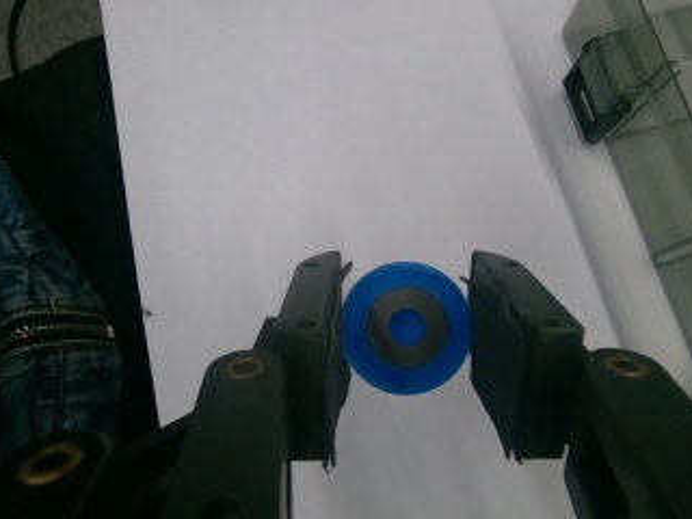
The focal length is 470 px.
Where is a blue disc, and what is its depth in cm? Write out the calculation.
Location: (405, 305)
Endpoints: (406, 262), (406, 394)
Apparent size = 394 - 262 = 132 px
Actual size ≈ 2.6 cm
Depth = focal length * actual size / apparent size = 470 * 2.6 / 132 = 9.3 cm
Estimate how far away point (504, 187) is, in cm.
16.8
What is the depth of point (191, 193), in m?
0.167
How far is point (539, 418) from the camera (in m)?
0.068
